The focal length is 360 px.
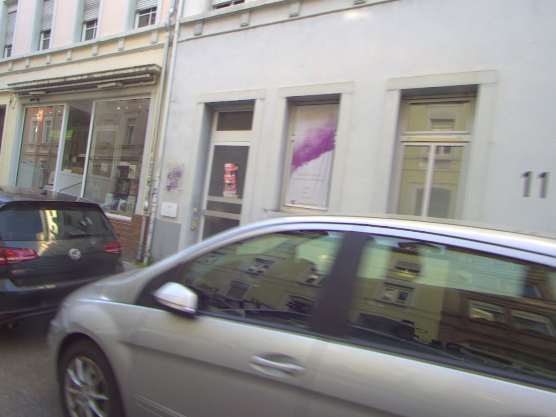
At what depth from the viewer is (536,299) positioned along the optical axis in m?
2.36

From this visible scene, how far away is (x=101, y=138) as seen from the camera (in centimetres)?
2758

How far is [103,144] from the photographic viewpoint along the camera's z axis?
89.9ft

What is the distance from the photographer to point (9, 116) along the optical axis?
1055 centimetres

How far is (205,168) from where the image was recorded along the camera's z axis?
23.1 ft

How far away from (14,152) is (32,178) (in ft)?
22.6

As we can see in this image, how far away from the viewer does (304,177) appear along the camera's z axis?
19.9 ft

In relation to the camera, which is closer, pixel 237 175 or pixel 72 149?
pixel 237 175

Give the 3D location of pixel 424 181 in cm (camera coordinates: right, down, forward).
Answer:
(225, -40, 565)

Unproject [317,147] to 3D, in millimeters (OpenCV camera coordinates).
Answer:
(642, -980, 6012)

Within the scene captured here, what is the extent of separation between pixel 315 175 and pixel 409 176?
1.46 m

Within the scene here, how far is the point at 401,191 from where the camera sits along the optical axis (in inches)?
211

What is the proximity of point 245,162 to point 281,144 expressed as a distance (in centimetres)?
97

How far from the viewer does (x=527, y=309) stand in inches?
92.0

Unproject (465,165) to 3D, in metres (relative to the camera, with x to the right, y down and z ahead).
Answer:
(2.54, -0.56, 5.04)

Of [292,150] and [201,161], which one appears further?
[201,161]

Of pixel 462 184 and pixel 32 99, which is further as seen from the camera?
pixel 32 99

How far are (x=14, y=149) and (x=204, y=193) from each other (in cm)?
732

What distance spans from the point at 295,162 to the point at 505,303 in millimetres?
4239

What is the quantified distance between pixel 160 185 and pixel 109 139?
76.5 feet

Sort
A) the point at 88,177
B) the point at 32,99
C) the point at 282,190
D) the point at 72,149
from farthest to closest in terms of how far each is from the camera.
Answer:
the point at 72,149
the point at 32,99
the point at 88,177
the point at 282,190

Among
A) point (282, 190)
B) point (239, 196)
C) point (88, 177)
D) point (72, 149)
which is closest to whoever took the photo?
point (282, 190)

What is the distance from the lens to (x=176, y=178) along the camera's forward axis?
7.10 m
